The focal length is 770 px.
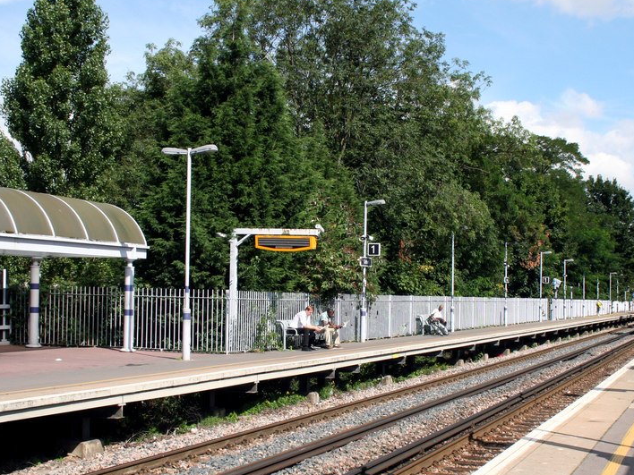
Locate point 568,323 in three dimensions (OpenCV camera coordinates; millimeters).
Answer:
(16522, 5650, 49288)

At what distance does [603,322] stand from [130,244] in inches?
1947

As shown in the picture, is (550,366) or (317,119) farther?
(317,119)

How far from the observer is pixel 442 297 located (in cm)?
3513

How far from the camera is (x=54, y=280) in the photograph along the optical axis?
32964 mm

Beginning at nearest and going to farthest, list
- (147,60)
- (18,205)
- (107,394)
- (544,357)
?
(107,394) < (18,205) < (544,357) < (147,60)

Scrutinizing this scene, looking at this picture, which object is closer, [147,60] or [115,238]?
[115,238]

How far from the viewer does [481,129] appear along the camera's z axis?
62.4m

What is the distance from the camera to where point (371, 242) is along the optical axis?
87.8 feet

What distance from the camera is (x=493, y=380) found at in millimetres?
19373

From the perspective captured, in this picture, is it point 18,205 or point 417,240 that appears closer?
point 18,205

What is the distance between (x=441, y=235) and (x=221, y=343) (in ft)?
68.1

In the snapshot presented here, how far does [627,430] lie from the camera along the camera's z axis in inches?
430

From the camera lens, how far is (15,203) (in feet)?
57.1

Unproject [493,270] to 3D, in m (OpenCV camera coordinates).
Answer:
(14.19, 2.65, 60.58)

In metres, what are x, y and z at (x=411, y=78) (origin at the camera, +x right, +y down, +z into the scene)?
(4.87, -8.20, 39.32)

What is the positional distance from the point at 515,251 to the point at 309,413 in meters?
56.2

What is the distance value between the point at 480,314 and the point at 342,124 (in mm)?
12804

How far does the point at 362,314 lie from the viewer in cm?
2595

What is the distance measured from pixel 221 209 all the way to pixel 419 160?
17.2 metres

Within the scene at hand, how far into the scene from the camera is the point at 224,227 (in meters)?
22.5

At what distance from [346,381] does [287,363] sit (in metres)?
5.06

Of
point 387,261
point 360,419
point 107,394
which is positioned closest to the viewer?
point 107,394
